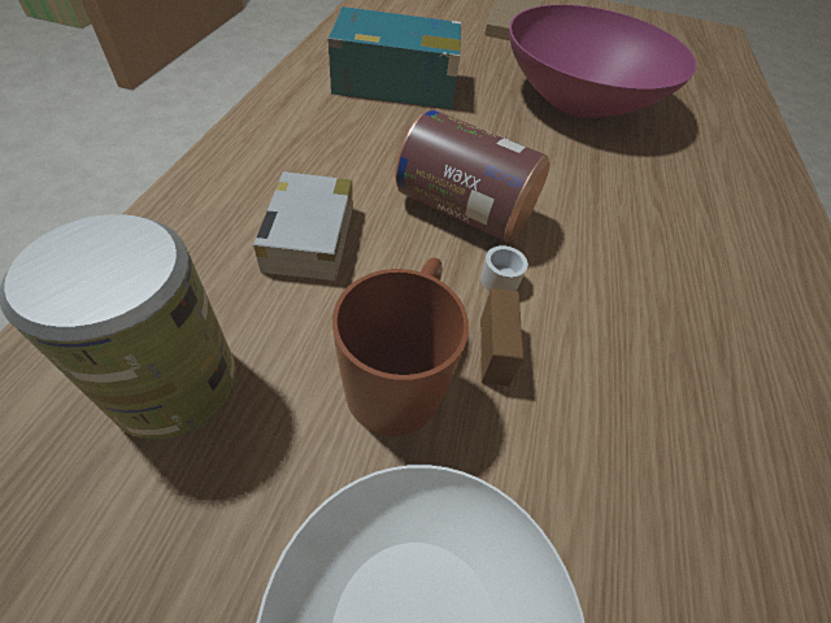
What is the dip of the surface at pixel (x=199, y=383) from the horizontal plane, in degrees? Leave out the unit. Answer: 90
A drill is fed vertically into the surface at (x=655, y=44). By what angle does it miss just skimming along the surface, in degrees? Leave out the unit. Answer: 28
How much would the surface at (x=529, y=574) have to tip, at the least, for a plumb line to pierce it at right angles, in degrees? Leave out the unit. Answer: 53
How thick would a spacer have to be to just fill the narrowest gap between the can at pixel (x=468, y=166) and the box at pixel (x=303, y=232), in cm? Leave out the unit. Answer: 4
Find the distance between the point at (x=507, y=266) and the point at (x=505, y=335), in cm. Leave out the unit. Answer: 10
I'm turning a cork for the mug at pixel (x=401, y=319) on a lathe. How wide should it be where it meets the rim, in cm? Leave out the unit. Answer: 7
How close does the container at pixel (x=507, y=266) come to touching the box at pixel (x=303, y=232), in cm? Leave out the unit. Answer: 11
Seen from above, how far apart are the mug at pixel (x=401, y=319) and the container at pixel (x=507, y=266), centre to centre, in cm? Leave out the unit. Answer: 13
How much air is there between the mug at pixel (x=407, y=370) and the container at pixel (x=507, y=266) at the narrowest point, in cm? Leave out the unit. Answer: 5
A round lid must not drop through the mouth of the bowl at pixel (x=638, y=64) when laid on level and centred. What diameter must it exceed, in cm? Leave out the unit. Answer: 20
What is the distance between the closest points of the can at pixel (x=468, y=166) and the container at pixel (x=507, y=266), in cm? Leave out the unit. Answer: 1
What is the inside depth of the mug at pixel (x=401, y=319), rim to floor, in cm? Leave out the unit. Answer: 8
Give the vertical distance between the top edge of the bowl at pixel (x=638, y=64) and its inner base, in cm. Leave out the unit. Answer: 6
